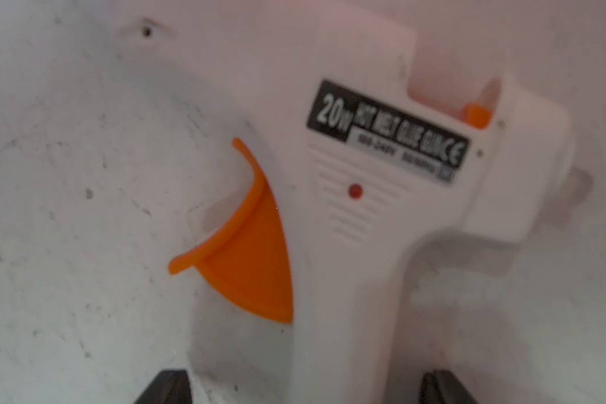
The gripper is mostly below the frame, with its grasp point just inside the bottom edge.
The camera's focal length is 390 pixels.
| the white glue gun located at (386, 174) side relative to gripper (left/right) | Right. |
